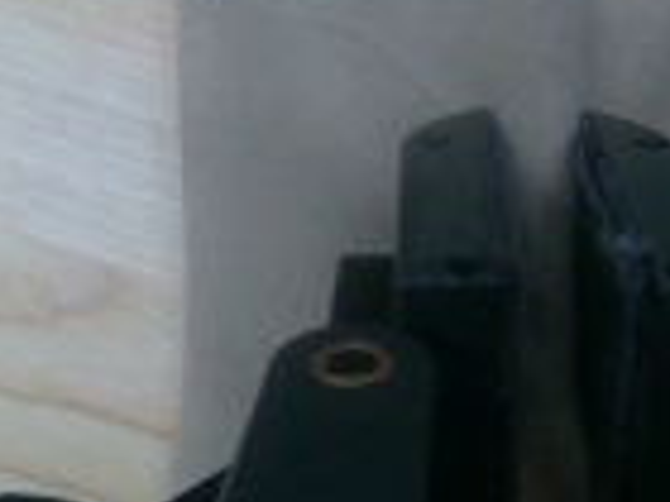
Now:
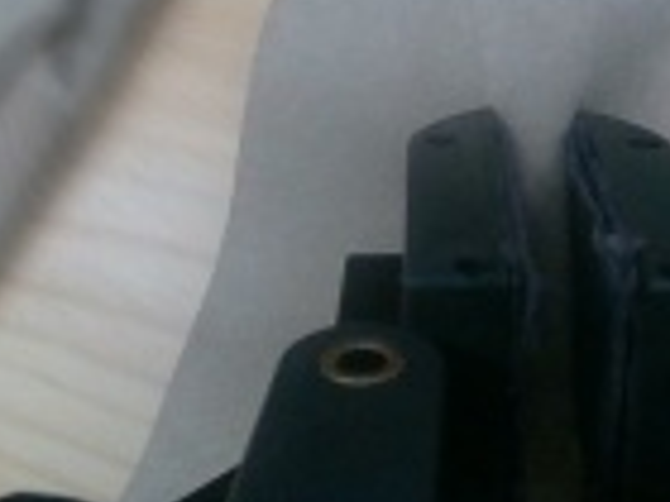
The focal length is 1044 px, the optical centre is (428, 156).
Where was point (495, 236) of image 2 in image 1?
on the gripper
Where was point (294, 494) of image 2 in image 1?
on the gripper
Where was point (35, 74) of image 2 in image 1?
out of view
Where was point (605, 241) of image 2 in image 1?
on the gripper
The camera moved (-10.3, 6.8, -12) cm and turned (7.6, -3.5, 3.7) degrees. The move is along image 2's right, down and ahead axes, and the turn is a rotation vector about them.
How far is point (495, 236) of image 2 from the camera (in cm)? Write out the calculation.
Same point in image 1: it moves with the camera, so can't triangulate
Depth by eye ≈ 8.3 cm
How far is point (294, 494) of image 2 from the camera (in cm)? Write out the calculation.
Same point in image 1: it moves with the camera, so can't triangulate
Depth by eye ≈ 6.0 cm
